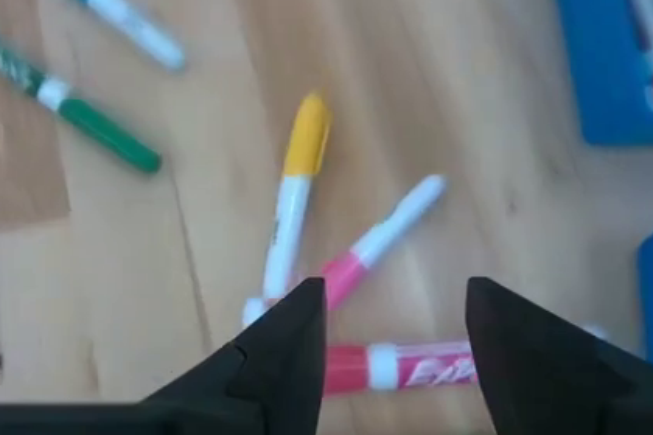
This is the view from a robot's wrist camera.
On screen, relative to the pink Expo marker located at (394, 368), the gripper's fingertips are higher.
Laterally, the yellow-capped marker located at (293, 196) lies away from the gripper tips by 0.034 m to the left.
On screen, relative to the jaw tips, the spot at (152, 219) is higher.
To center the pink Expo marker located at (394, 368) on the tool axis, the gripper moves 0.006 m to the right and 0.064 m down.
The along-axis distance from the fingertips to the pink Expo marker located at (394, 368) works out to 0.057 m.
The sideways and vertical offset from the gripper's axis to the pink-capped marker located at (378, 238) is 0.001 m to the right and 0.028 m down.
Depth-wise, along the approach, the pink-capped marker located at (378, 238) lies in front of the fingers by 0.092 m.
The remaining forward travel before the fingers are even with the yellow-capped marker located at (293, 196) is 0.099 m.
